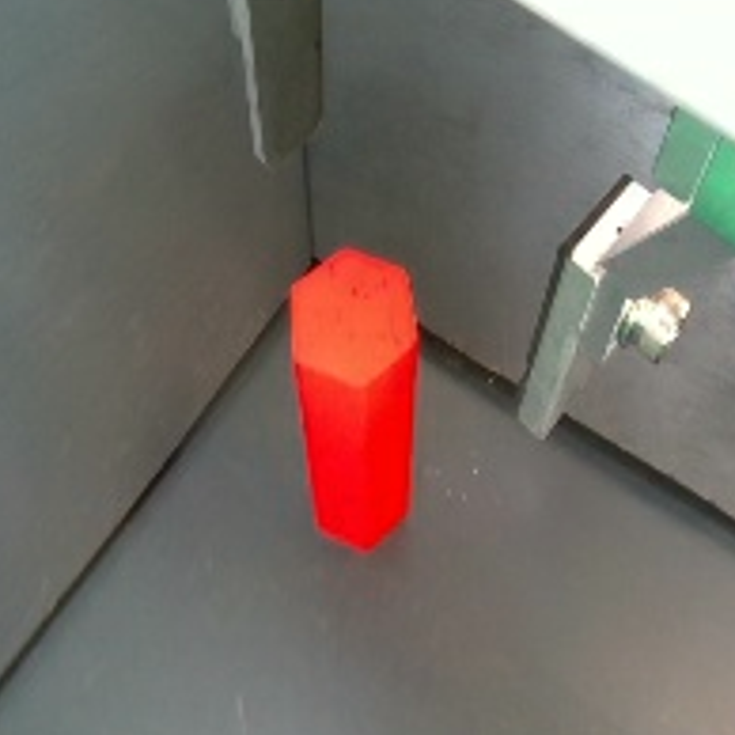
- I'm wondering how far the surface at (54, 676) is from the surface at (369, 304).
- Roughly 0.186 m in a straight line.
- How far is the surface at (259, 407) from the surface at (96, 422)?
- 0.082 m or so.
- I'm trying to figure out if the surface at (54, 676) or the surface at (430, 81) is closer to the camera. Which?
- Should be the surface at (54, 676).
